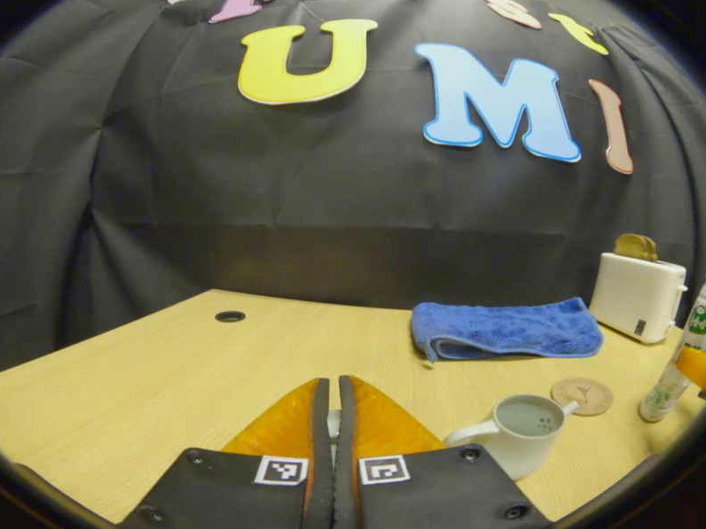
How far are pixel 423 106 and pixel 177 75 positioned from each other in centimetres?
65.1

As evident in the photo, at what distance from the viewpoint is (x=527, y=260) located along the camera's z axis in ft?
1.752

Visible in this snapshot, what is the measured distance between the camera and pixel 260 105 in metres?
0.521

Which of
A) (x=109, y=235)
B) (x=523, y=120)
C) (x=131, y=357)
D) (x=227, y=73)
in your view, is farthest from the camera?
(x=109, y=235)

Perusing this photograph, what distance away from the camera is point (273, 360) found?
356mm

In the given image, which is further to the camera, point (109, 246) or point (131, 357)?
point (109, 246)

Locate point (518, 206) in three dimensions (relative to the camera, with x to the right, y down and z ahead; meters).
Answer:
(0.356, -0.136, 0.515)

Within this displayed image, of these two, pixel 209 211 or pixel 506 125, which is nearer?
pixel 506 125

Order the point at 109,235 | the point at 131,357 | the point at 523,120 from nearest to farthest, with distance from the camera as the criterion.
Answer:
the point at 131,357 < the point at 523,120 < the point at 109,235

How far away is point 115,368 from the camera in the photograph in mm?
240

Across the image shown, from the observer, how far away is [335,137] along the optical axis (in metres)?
0.537

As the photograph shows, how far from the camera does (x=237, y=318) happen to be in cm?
50.2

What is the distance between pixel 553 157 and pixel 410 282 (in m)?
0.466

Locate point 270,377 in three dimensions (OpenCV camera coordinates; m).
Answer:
(-0.099, 0.160, 0.310)

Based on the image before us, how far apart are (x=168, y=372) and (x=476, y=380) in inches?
15.46

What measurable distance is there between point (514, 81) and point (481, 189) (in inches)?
13.45

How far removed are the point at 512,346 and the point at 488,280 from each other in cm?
23.1

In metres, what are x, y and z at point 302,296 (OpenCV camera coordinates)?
(-0.115, 0.084, 0.637)

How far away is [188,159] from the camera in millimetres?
544

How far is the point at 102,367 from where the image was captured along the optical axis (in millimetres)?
229

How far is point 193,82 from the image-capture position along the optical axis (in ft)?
1.623

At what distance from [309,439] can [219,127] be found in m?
0.689
